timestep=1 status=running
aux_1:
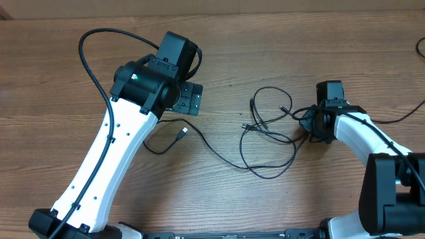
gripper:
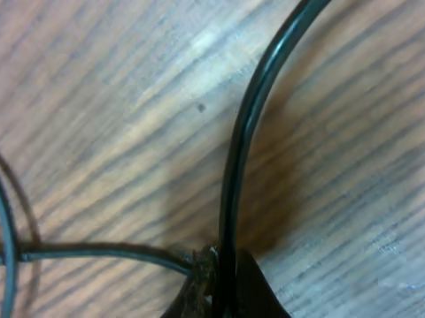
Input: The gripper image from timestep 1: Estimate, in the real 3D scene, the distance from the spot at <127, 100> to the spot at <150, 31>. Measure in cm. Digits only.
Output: 2.5
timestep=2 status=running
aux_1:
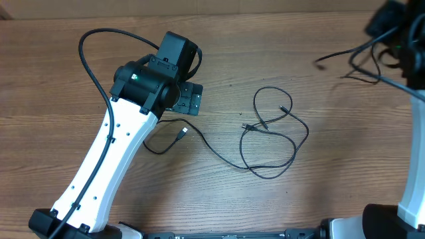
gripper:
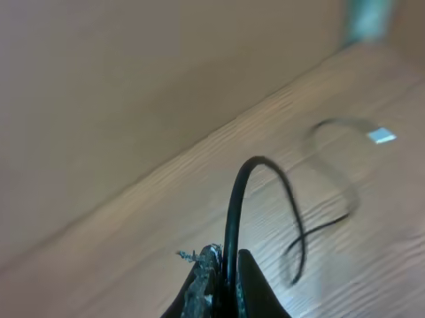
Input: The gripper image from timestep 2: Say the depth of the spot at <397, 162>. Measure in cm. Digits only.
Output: 47.6
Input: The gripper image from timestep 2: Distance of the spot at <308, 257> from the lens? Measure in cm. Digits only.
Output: 45.5
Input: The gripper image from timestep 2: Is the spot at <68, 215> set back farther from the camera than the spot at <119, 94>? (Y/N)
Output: Y.
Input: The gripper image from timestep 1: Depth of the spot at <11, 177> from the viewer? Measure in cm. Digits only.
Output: 11.9
